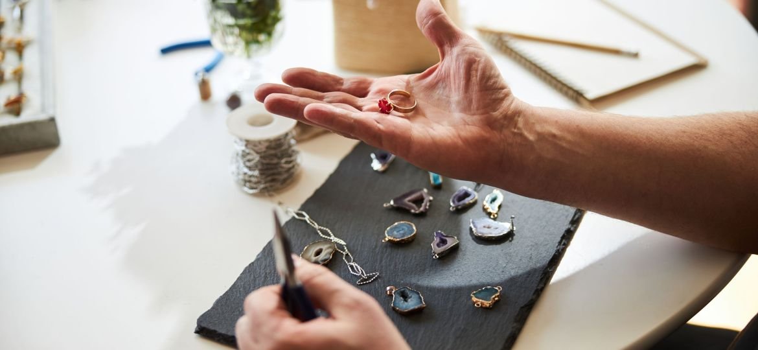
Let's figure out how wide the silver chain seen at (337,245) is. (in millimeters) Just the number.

7

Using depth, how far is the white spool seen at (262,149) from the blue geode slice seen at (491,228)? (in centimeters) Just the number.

18.0

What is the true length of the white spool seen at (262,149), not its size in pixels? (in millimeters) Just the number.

68

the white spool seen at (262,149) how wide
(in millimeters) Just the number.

48

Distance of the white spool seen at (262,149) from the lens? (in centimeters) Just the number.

74.9

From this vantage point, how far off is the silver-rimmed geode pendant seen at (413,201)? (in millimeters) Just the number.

737

